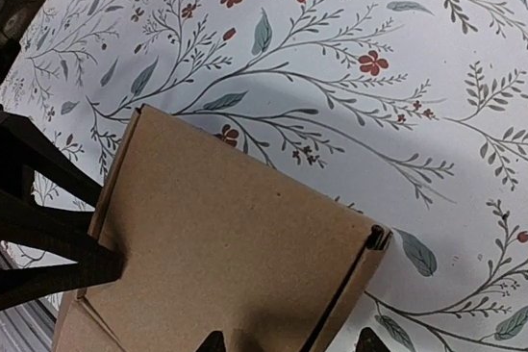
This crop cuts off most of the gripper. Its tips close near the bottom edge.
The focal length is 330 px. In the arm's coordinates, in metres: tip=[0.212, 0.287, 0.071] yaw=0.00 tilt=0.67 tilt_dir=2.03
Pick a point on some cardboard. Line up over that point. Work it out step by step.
Cardboard: pixel (234, 249)
Going straight down, the gripper lands at: (289, 345)
Offset right in the image: about -0.018 m
Offset up in the image: about 0.030 m
Image right, in the arm's axes = (cos(yaw), sin(yaw)) = (cos(0.00), sin(0.00)) = (1.000, 0.000)
Image up, in the arm's axes = (-sin(yaw), cos(yaw)) = (0.000, 1.000)
Move = offset right * image right + offset up * image up = -0.018 * (1.000, 0.000) + 0.030 * (0.000, 1.000) = (-0.018, 0.030) m
New position = tip + move = (0.212, 0.287) + (-0.018, 0.030) = (0.194, 0.317) m
Distance to move = sqrt((-0.018)^2 + 0.030^2) = 0.035 m
Lined up before the move (within 0.02 m)? 0.035 >= 0.02, so no
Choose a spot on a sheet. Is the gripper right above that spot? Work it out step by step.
Sheet: pixel (412, 81)
Going straight down, the gripper lands at: (289, 345)
Offset right in the image: about 0.046 m
Offset up in the image: about 0.104 m
Image right, in the arm's axes = (cos(yaw), sin(yaw)) = (cos(0.00), sin(0.00)) = (1.000, 0.000)
Image up, in the arm's axes = (-sin(yaw), cos(yaw)) = (0.000, 1.000)
Move = offset right * image right + offset up * image up = 0.046 * (1.000, 0.000) + 0.104 * (0.000, 1.000) = (0.046, 0.104) m
New position = tip + move = (0.212, 0.287) + (0.046, 0.104) = (0.258, 0.391) m
Distance to move = sqrt(0.046^2 + 0.104^2) = 0.114 m
Lined up (within 0.02 m)? 0.114 >= 0.02, so no
